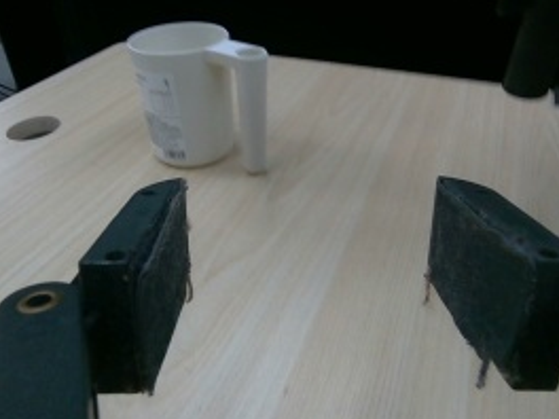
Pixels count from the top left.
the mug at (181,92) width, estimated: 9.2 cm.
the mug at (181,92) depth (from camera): 33.0 cm.
